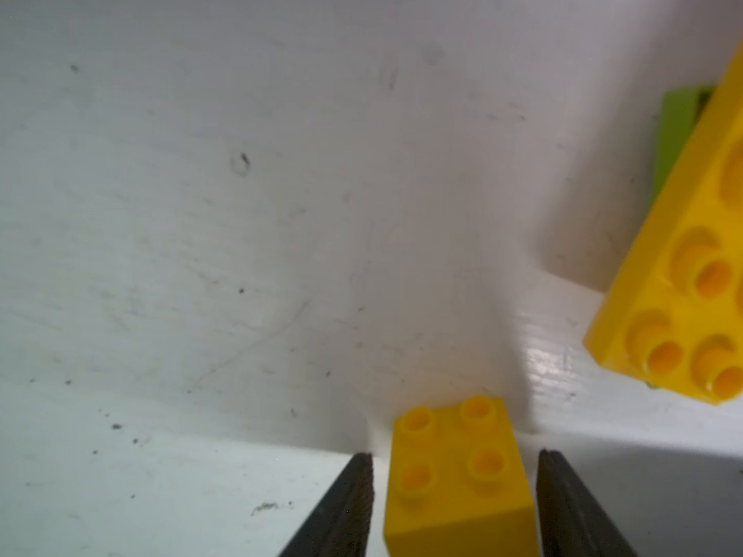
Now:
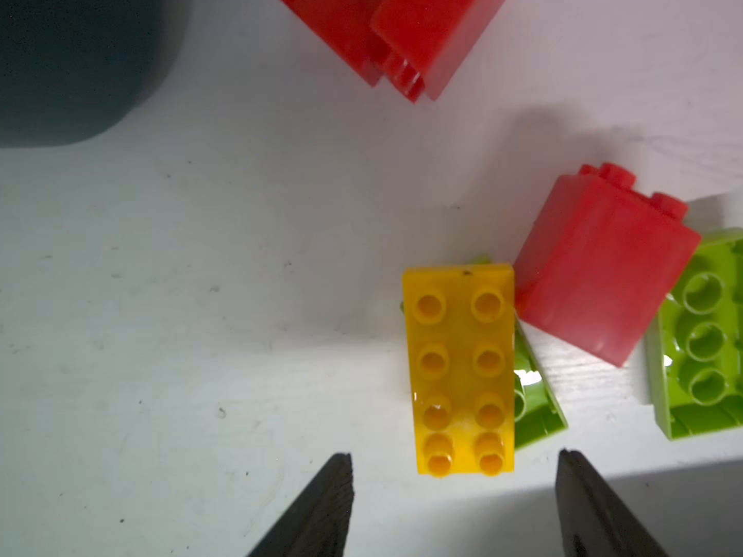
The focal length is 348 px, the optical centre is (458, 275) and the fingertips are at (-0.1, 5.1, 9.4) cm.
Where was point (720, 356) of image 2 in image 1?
out of view
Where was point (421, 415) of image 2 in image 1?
[695, 270]
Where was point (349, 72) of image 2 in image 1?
out of view
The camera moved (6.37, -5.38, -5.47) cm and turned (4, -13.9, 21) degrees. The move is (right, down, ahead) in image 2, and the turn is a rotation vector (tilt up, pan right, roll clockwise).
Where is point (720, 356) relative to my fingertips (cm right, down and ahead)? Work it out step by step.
Match in image 1: out of view, so can't triangulate
Depth by eye ≈ 11.9 cm
Right of the camera ≈ 9.0 cm
Down from the camera ≈ 2.6 cm
Offset = (right, down, depth) - fingertips = (9.0, 2.6, 11.9) - (-0.1, 5.1, 9.4) = (9.1, -2.5, 2.5) cm
Would the fingertips close on that exact spot? no
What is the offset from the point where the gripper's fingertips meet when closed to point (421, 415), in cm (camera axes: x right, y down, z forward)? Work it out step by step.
Match in image 1: (695, 270)
Lens distortion: small
Without the rotation = (695, 270) rotated by (-4, 13.9, -21) degrees = (823, 174)
Parallax in x = 823 - 421 = 402 px
Pixels from centre = 823 - 458 = 365 px
Depth = (focal length × move right - pixels from centre × move ahead) / parallax = (348 × 6.37 - 365 × (-5.47)) / 402 = (2216.76 - (-1996.55)) / 402 = 4213.31 / 402 = 10.5 cm
Right of the camera ≈ -1.1 cm
Down from the camera ≈ 4.0 cm
Offset = (right, down, depth) - fingertips = (-1.1, 4.0, 10.5) - (-0.1, 5.1, 9.4) = (-1.0, -1.1, 1.1) cm
Would the fingertips close on that exact spot? maybe
